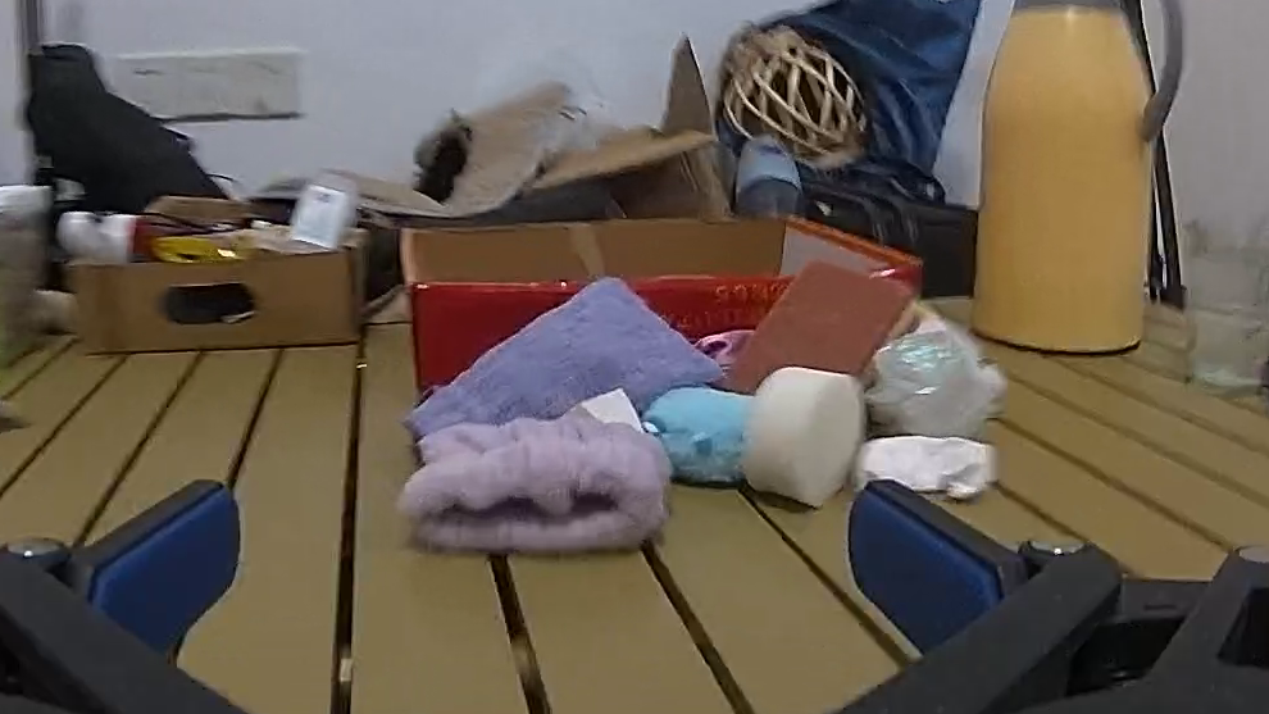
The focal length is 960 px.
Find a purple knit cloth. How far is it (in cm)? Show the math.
Position in the image: (573, 482)
Edge pixels: (408, 482), (668, 482)
Size in the image = 668 - 408 = 260 px
Physical size ≈ 10.2 cm
Depth = focal length · physical size / size in the image = 960 · 10.2 / 260 = 37.7 cm
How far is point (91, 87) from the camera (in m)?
0.998
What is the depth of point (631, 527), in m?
0.364
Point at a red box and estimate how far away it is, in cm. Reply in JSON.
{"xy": [503, 291], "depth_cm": 54.9}
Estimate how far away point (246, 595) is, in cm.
33.0
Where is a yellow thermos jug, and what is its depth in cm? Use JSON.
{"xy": [1072, 118], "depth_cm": 59.5}
